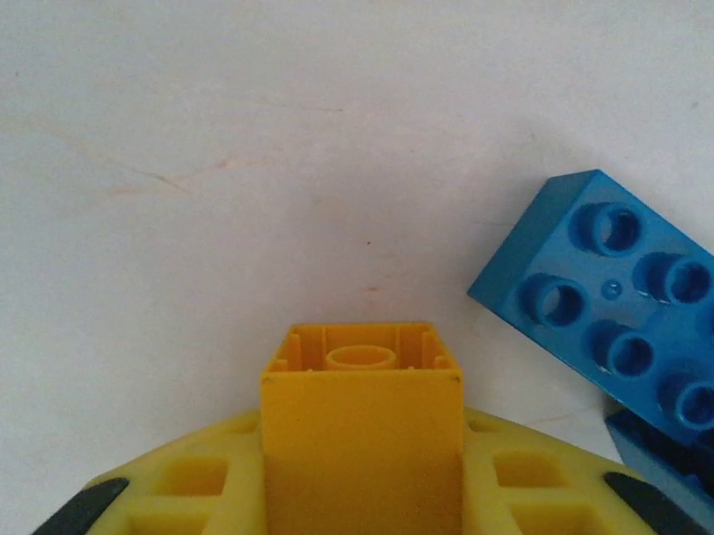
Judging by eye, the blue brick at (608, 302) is 79 millimeters from the camera.
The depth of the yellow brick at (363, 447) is 67 millimeters.
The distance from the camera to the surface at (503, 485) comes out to 70 millimeters.
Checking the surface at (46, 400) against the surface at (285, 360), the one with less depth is the surface at (285, 360).
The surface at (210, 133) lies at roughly 93 millimeters from the camera.
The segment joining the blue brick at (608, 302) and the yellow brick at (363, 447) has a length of 51 millimeters.
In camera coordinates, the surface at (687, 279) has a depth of 79 millimeters.
